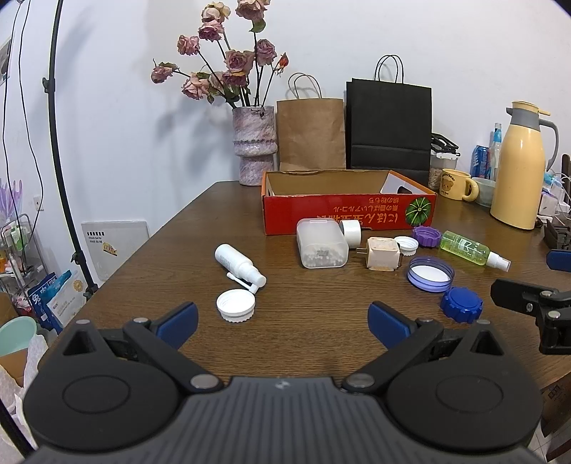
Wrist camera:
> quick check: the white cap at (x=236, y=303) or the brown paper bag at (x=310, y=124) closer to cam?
Should be the white cap.
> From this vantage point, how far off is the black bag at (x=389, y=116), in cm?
It's 67.8 cm away.
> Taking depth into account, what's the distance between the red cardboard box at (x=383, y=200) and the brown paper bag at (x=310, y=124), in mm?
Somewhere around 429 mm.
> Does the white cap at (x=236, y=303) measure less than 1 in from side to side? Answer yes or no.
no
